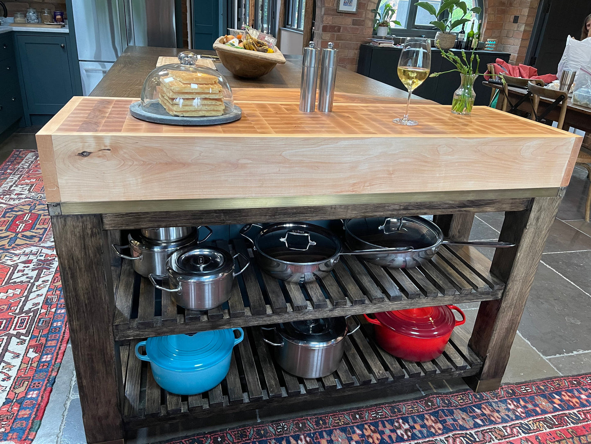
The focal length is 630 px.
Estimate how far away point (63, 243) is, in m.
1.541
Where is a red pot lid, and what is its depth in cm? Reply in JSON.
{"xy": [419, 321], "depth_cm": 205.5}
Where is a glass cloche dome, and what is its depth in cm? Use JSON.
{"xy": [187, 90], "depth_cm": 158.8}
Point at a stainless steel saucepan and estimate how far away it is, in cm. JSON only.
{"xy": [402, 237], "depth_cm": 209.3}
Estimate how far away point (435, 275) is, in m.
1.950
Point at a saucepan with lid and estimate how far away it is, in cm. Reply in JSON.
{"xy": [300, 250], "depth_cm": 196.1}
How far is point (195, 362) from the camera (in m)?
1.821
